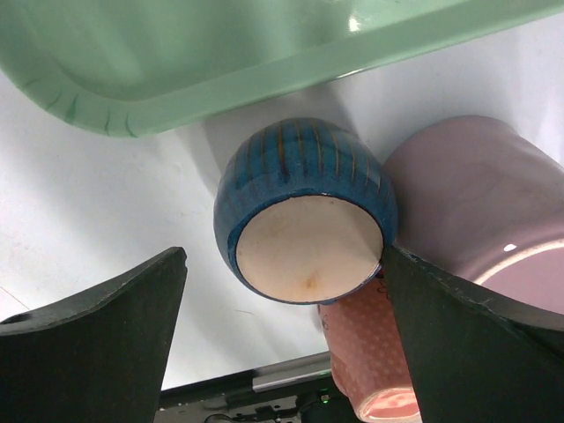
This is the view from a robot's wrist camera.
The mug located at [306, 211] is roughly 7 centimetres across.
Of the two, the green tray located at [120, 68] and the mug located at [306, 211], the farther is the green tray.
